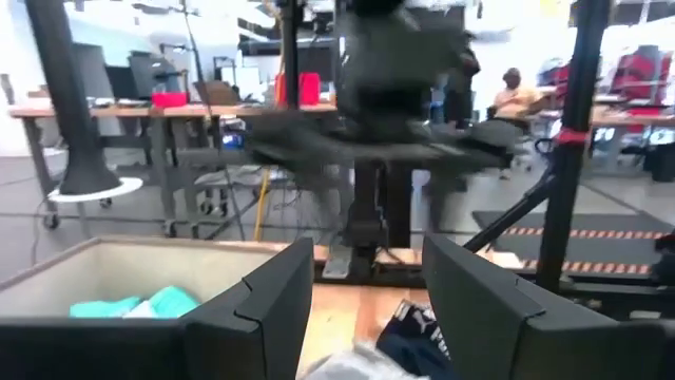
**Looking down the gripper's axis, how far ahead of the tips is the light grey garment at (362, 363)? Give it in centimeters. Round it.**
26

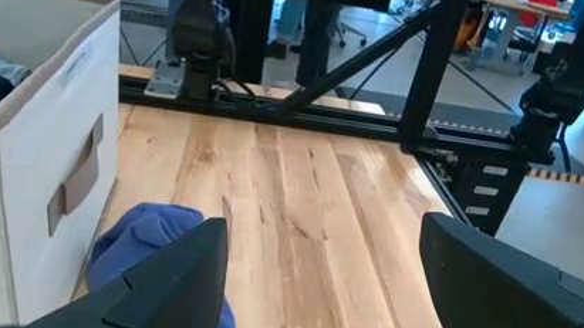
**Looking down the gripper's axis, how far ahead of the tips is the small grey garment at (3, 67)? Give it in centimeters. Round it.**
29

